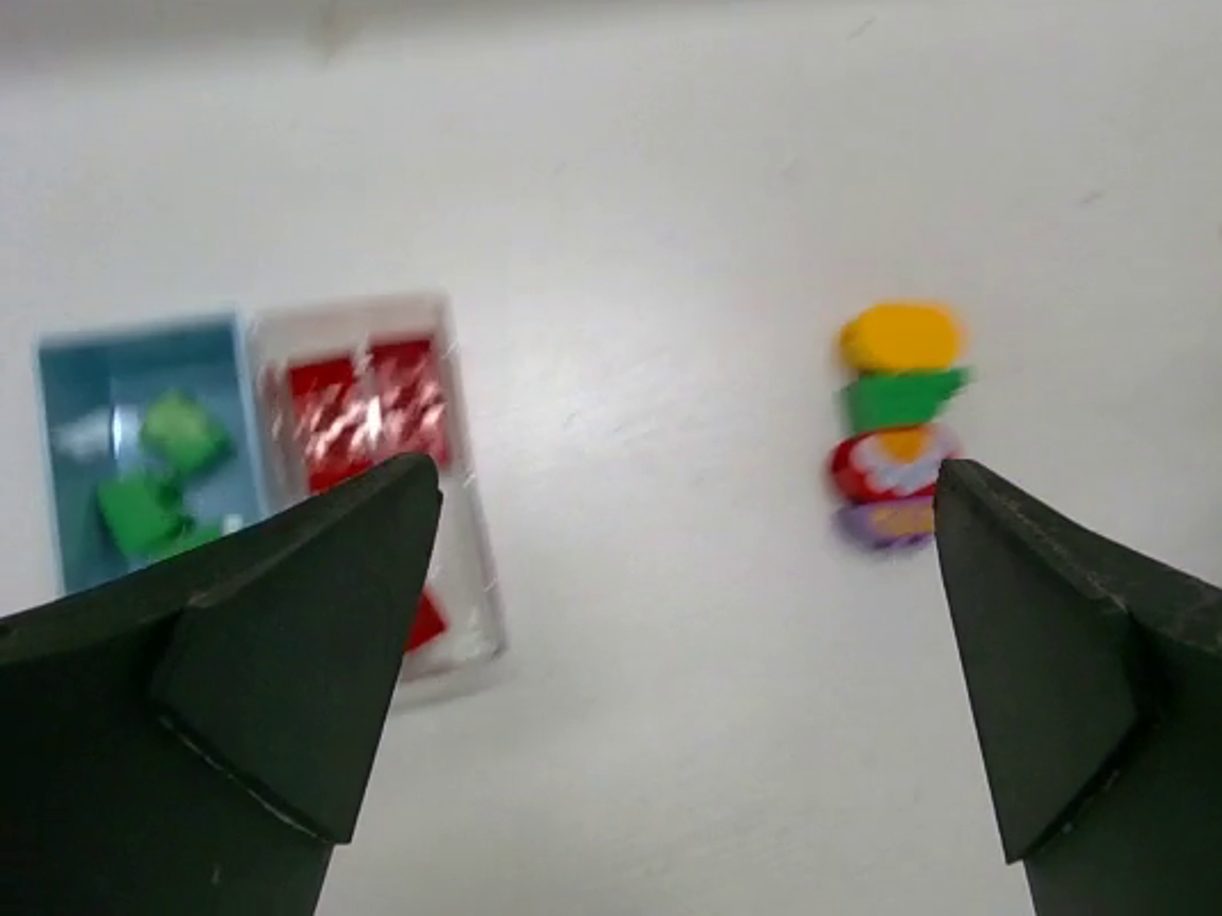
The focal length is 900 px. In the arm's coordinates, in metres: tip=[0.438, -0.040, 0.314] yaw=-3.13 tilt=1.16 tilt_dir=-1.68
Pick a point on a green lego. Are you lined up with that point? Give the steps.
Green lego: at (905, 400)
Spot straight below the gripper: (530, 564)
Error right in the image ≈ 0.190 m
Error up in the image ≈ 0.088 m
Image right, in the arm's axes = (cos(yaw), sin(yaw)) = (cos(-3.13), sin(-3.13)) = (-1.000, -0.012)
Image up, in the arm's axes = (-sin(yaw), cos(yaw)) = (0.012, -1.000)
Move = error right × image right + error up × image up = 0.190 × (-1.000, -0.012) + 0.088 × (0.012, -1.000) = (-0.189, -0.090) m
Target = tip + move = (0.438, -0.040) + (-0.189, -0.090) = (0.249, -0.130) m
Distance to move = √((-0.189)² + (-0.090)²) = 0.209 m
Lined up (within 0.02 m)? 0.209 ≥ 0.02, so no
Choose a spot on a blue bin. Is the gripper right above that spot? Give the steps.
Blue bin: at (99, 378)
Spot straight below the gripper: (530, 564)
Error right in the image ≈ -0.191 m
Error up in the image ≈ 0.073 m
Image right, in the arm's axes = (cos(yaw), sin(yaw)) = (cos(-3.13), sin(-3.13)) = (-1.000, -0.012)
Image up, in the arm's axes = (-sin(yaw), cos(yaw)) = (0.012, -1.000)
Move = error right × image right + error up × image up = -0.191 × (-1.000, -0.012) + 0.073 × (0.012, -1.000) = (0.192, -0.071) m
Target = tip + move = (0.438, -0.040) + (0.192, -0.071) = (0.630, -0.111) m
Distance to move = √(0.192² + (-0.071)²) = 0.205 m
Lined up (within 0.02 m)? 0.205 ≥ 0.02, so no
